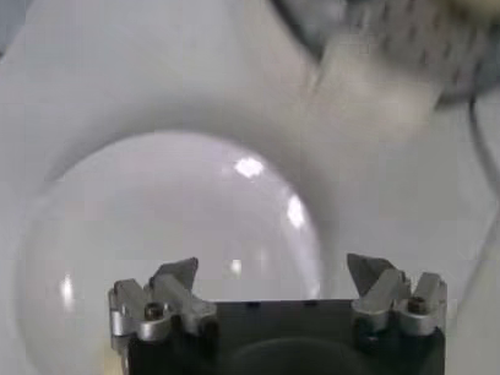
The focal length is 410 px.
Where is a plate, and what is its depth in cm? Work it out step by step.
Location: (172, 197)
Opposite edges: (16, 309), (291, 186)
Apparent size = √((291 − 16)² + (309 − 186)²) = 301 px
Physical size ≈ 29.7 cm
Depth = focal length × physical size / apparent size = 410 × 29.7 / 301 = 40.5 cm
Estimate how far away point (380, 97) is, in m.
0.269
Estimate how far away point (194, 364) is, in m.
0.132
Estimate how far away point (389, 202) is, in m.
0.490
